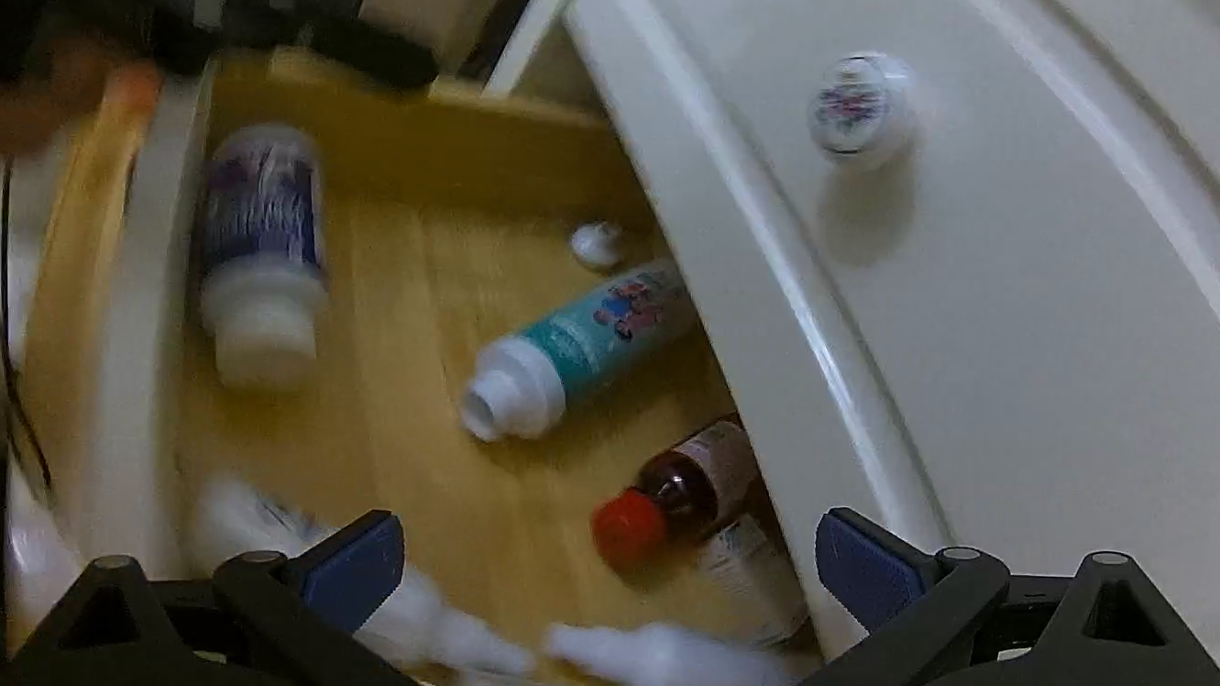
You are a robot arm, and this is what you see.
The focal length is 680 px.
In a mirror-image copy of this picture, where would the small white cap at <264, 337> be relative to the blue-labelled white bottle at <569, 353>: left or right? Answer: right
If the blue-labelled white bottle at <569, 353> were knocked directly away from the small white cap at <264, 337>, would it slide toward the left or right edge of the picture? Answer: right
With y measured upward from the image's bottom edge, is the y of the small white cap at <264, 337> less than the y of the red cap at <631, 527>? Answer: no
